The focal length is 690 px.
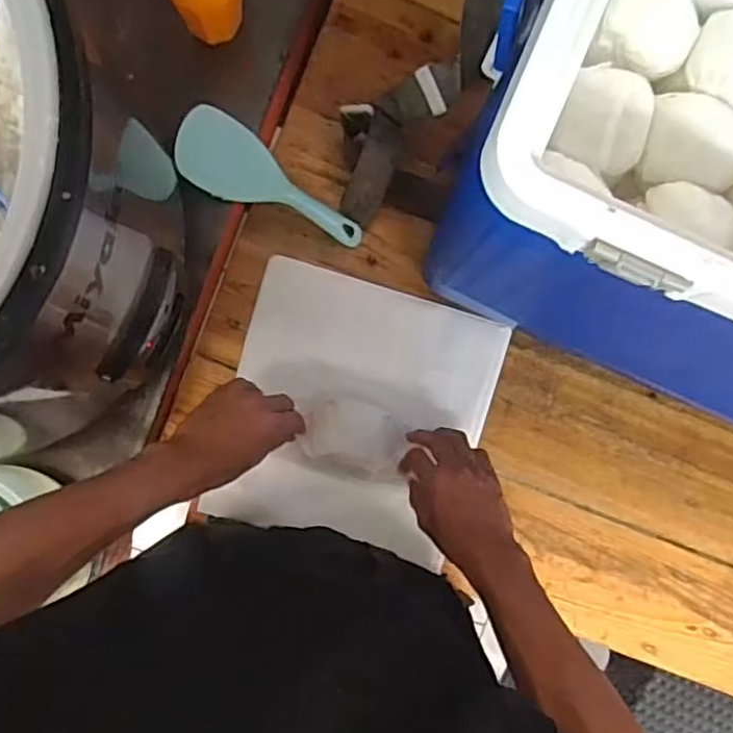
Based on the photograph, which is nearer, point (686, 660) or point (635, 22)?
point (635, 22)

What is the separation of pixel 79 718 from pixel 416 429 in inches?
15.28

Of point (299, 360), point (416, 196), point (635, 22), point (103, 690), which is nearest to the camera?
point (103, 690)

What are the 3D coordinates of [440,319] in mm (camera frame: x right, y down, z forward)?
(76, -46, 714)

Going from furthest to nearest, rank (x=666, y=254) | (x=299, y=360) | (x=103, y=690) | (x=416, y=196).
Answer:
(x=416, y=196) → (x=299, y=360) → (x=103, y=690) → (x=666, y=254)

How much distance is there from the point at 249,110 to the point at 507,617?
1.675 feet

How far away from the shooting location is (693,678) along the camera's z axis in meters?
0.711

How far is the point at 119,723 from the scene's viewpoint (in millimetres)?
512

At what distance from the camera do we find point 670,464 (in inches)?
28.79

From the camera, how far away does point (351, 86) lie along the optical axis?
0.733 m

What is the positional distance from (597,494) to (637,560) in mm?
84

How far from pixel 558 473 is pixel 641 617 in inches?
7.07

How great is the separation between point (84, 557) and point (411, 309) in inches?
15.47

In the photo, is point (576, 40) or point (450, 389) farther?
point (450, 389)

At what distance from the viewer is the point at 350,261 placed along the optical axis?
2.366 feet

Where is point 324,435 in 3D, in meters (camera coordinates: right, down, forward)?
(-0.042, 0.069, 0.674)

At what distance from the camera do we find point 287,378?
0.694 meters

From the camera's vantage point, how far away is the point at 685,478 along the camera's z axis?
732 millimetres

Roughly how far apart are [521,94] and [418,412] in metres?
0.365

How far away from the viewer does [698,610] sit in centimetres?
72.0

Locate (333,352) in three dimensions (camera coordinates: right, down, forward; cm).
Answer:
(-3.3, -1.2, 69.6)

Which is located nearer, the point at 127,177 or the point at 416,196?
the point at 127,177

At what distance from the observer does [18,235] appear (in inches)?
13.16
